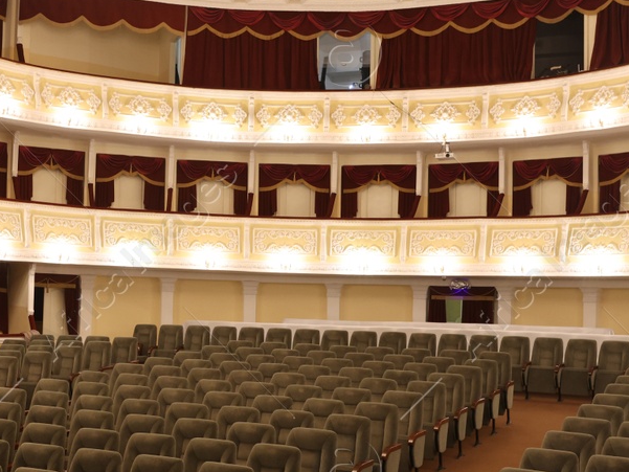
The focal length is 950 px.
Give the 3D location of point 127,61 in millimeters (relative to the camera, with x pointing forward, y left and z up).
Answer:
(17740, 3561, 3320)

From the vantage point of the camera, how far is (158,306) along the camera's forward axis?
16.7 meters

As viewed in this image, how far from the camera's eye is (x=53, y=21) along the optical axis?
15.9 metres

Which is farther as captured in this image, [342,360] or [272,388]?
[342,360]

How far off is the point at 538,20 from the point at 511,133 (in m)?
2.18

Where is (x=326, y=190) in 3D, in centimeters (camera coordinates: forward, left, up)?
(1771, -15, 82)

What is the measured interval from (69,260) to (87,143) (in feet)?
8.43

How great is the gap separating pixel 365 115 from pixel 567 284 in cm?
434

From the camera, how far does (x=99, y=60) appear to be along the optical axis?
1731 centimetres

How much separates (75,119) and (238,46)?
3.84 m

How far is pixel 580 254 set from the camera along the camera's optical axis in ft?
49.9

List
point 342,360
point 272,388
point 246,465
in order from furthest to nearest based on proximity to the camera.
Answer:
point 342,360, point 272,388, point 246,465

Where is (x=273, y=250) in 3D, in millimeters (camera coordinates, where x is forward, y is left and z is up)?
(16495, 745, -255)

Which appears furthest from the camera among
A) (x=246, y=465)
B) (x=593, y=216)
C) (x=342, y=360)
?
(x=593, y=216)

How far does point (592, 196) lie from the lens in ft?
55.0

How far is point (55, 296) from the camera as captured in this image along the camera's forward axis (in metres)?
15.6

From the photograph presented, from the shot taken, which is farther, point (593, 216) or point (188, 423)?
point (593, 216)

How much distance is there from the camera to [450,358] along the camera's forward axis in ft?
36.5

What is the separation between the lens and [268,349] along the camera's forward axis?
12.0 meters

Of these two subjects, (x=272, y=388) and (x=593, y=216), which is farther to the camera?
(x=593, y=216)

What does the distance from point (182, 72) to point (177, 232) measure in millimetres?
3284

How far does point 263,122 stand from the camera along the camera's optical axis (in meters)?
17.0

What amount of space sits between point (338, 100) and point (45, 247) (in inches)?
232
